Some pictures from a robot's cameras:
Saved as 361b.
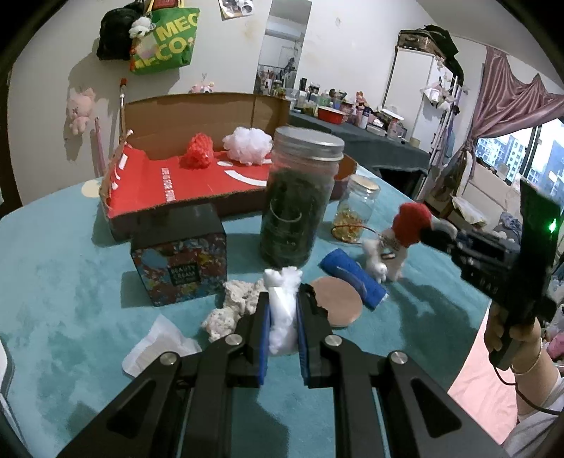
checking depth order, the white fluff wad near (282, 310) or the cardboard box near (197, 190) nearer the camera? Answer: the white fluff wad
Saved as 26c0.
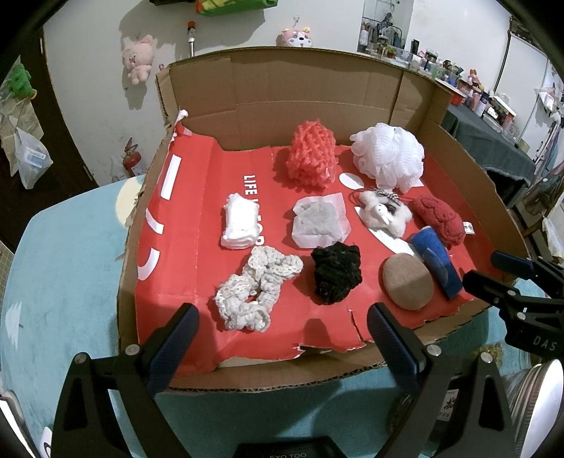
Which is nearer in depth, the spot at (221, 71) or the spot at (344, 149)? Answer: the spot at (221, 71)
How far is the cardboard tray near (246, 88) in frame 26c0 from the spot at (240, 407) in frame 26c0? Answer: 29.3cm
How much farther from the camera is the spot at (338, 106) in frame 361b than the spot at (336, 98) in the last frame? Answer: 98.4cm
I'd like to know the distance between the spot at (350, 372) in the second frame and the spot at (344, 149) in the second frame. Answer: 26.9cm
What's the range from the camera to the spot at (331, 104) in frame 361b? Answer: 125.1cm
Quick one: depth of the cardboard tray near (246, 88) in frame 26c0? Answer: 18.8cm
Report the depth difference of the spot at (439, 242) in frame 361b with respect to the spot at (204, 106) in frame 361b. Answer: -19.1cm
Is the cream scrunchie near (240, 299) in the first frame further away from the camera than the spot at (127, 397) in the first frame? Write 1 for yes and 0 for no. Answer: 1
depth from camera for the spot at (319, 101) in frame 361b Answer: 122.5cm
